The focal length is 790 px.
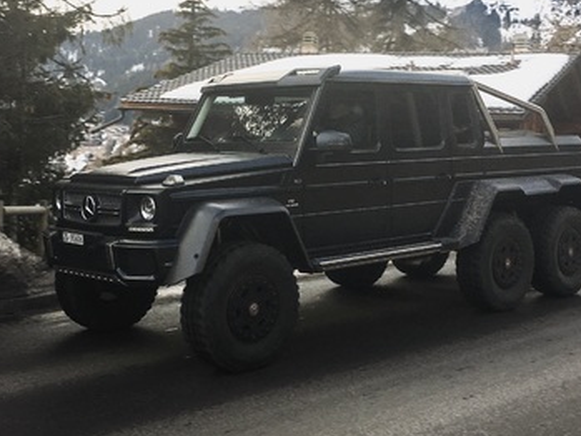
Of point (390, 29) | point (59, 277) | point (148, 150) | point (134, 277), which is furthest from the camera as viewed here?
point (390, 29)

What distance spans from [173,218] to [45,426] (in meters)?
1.64

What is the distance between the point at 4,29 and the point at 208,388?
7.25 m

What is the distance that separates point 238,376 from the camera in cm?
577

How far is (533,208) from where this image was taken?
8.52 m

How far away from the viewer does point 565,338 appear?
6946 mm

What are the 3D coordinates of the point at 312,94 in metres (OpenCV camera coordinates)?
(0.18, -1.03, 6.52)

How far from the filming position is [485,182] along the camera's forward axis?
771 centimetres

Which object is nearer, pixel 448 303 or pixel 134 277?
pixel 134 277

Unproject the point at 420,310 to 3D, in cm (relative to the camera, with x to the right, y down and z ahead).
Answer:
(127, 90, 794)

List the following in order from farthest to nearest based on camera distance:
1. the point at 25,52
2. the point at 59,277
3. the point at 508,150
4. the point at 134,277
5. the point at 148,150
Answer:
1. the point at 148,150
2. the point at 25,52
3. the point at 508,150
4. the point at 59,277
5. the point at 134,277

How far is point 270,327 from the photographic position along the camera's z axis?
5971 millimetres

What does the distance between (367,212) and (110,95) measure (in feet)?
22.1

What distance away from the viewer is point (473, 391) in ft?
18.2

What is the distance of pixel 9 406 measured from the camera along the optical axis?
509 centimetres

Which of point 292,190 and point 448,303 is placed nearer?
point 292,190

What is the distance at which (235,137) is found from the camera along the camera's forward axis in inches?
266

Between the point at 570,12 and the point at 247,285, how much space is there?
36.3 m

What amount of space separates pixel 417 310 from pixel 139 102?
16.9 metres

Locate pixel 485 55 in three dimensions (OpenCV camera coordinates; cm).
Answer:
(733, -612, 2981)

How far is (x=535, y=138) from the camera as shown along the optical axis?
27.9 ft

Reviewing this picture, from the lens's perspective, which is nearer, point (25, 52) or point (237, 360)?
point (237, 360)

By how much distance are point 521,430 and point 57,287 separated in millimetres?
3904
